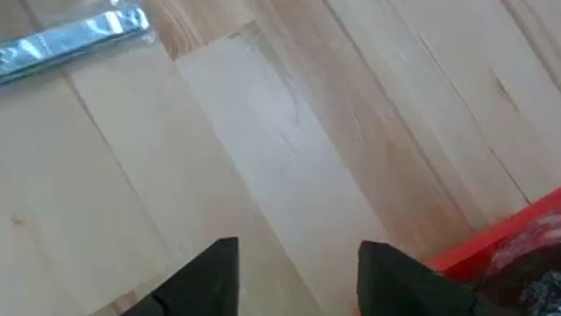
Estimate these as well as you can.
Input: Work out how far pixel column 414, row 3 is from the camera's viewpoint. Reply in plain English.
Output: The distance between the lens and pixel column 414, row 3 is 23.5 cm.
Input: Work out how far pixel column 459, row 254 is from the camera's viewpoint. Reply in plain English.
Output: The distance between the lens and pixel column 459, row 254 is 15.7 cm.
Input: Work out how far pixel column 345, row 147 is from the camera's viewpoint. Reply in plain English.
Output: The distance between the lens and pixel column 345, row 147 is 21.8 cm.
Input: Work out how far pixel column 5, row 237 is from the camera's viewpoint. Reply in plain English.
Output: The distance between the lens and pixel column 5, row 237 is 19.2 cm.
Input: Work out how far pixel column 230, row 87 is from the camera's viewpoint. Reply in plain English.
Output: The distance between the lens and pixel column 230, row 87 is 21.6 cm.
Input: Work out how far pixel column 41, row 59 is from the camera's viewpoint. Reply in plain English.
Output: The distance between the lens and pixel column 41, row 59 is 20.4 cm.
